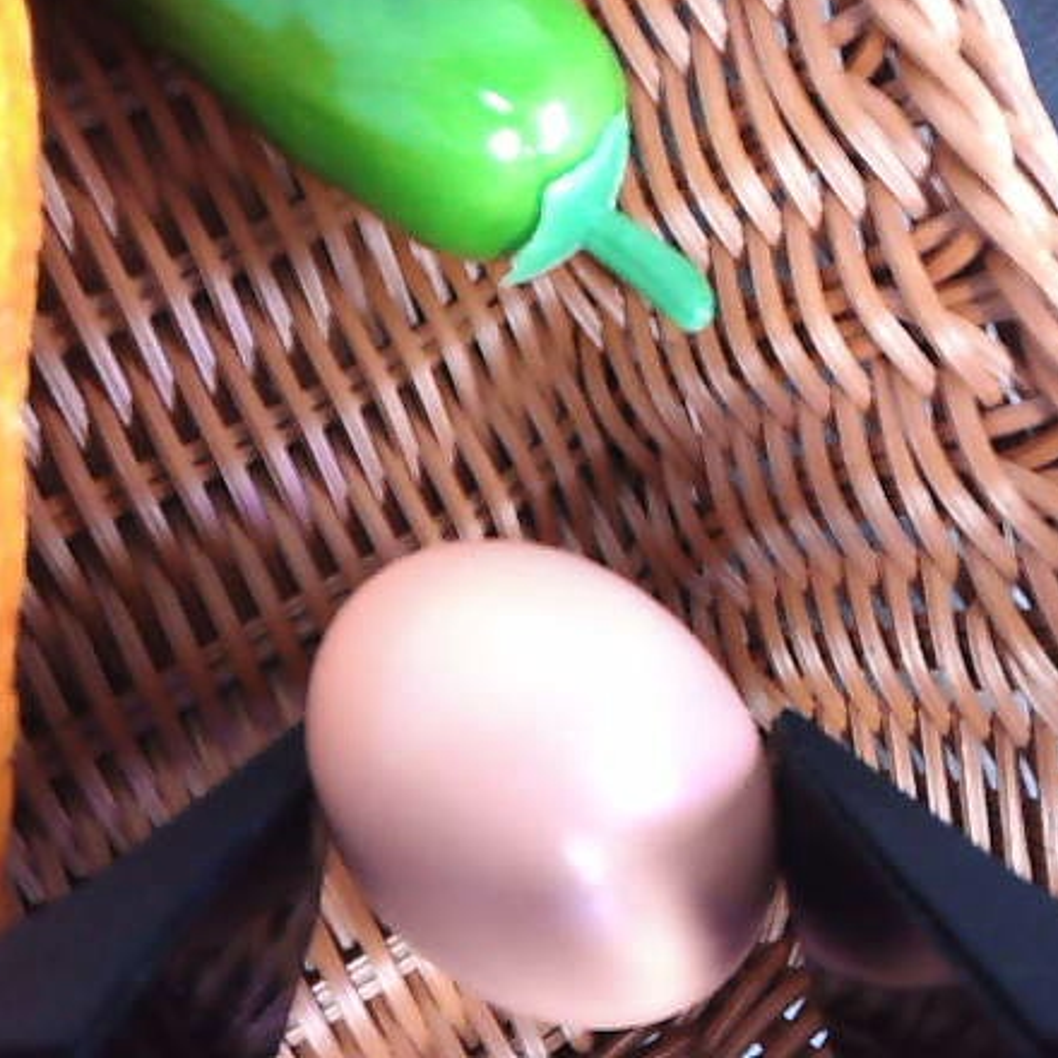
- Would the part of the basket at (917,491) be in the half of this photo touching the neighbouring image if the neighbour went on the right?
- Yes
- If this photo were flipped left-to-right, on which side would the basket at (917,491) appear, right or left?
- Left
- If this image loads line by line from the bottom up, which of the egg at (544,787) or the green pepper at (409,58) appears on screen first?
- The egg
